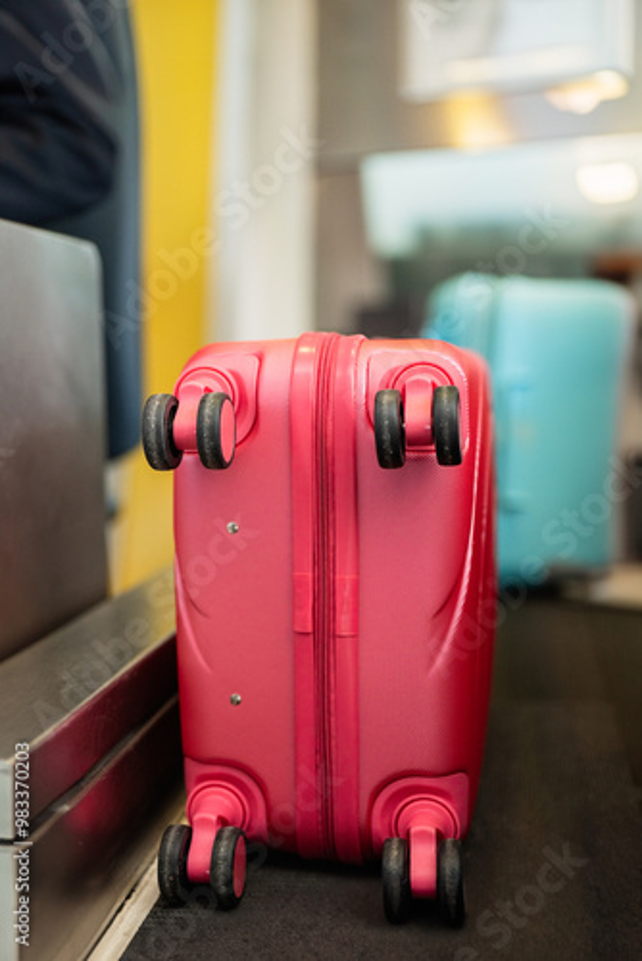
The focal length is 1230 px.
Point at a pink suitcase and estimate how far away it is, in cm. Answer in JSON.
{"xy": [327, 606], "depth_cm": 91.8}
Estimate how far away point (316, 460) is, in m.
0.91
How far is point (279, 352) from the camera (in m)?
0.92
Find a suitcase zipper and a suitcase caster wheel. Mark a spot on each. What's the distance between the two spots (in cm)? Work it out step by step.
Suitcase zipper: pixel (323, 592), depth ≈ 91.7 cm
Suitcase caster wheel: pixel (450, 883), depth ≈ 87.7 cm
Difference across the image ≈ 22.3 cm
Depth difference = 91.7 − 87.7 = 4.0 cm
Distance = √(difference across the image² + depth difference²) = √(22.3² + 4.0²) = 22.7 cm
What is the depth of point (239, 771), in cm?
94.7
